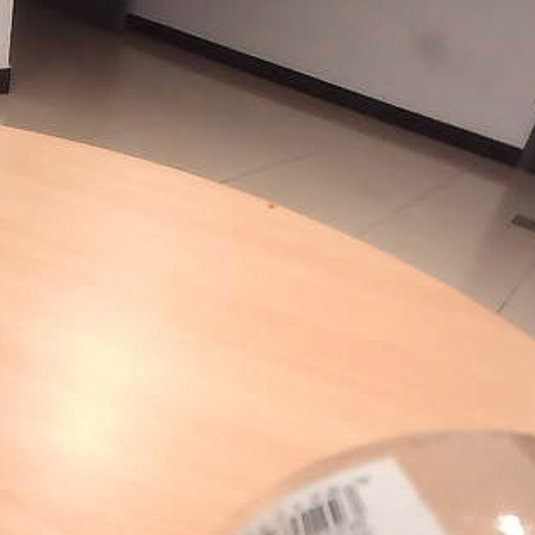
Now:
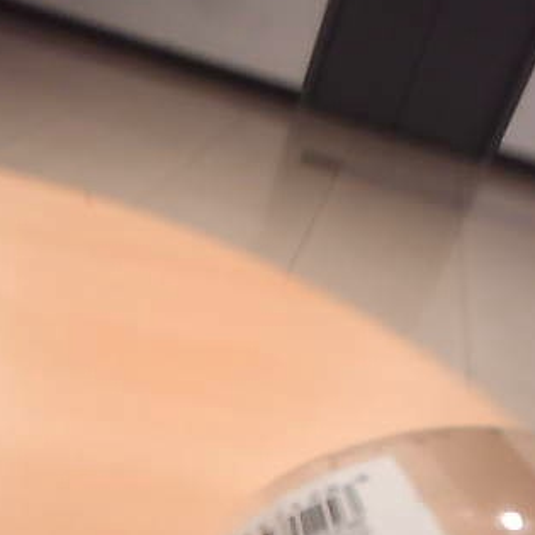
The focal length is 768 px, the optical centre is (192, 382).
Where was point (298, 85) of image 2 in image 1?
[520, 148]
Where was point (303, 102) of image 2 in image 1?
[523, 167]
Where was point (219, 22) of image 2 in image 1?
[443, 82]
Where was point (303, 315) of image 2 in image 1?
[474, 330]
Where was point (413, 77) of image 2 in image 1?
out of view
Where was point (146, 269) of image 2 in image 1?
[319, 270]
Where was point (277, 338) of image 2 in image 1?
[442, 346]
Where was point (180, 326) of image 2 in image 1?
[343, 322]
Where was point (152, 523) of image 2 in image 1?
[281, 476]
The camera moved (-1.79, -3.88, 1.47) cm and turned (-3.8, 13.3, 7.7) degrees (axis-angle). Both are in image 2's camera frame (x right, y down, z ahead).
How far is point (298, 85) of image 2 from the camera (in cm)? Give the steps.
Match in image 1: (520, 148)
Lens distortion: small
Without the rotation = (520, 148) rotated by (3.8, -13.3, -7.7) degrees = (295, 79)
Parallax in y = 79 − 85 = -6 px, too small to triangulate
Depth by eye ≈ 410.4 cm
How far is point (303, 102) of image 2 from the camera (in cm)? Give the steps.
Match in image 1: (523, 167)
Lens distortion: small
Without the rotation = (523, 167) rotated by (3.8, -13.3, -7.7) degrees = (300, 97)
Parallax in y = 97 − 102 = -5 px, too small to triangulate
Depth by eye ≈ 411.5 cm
